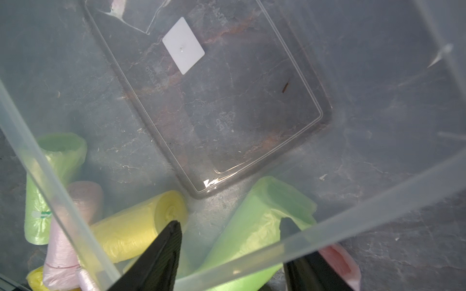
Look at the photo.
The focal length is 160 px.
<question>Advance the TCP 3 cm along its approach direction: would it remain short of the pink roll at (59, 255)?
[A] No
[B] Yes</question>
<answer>B</answer>
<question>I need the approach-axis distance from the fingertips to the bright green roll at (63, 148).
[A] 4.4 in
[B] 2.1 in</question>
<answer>A</answer>
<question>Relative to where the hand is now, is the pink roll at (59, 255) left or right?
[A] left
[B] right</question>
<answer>A</answer>
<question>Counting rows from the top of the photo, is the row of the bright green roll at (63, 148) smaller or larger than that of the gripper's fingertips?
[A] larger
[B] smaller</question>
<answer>B</answer>
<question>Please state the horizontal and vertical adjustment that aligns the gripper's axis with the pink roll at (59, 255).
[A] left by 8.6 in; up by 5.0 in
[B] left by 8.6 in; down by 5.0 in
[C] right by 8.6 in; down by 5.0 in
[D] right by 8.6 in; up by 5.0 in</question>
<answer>B</answer>
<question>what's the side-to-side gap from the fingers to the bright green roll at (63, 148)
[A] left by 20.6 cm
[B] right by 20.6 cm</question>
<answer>A</answer>
